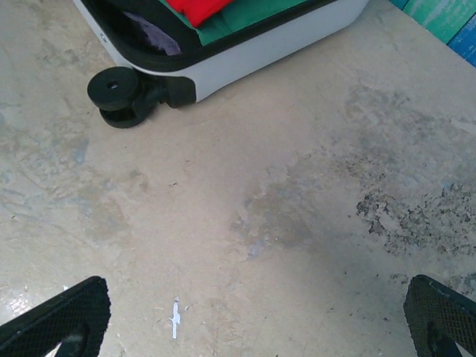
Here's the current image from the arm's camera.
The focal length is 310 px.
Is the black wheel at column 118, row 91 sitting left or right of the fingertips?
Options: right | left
left
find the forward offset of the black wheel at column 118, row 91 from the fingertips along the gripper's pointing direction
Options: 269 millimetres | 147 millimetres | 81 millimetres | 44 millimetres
269 millimetres
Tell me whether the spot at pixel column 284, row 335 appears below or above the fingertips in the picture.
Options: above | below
below
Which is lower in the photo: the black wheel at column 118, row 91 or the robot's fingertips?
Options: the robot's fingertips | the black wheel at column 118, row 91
the robot's fingertips
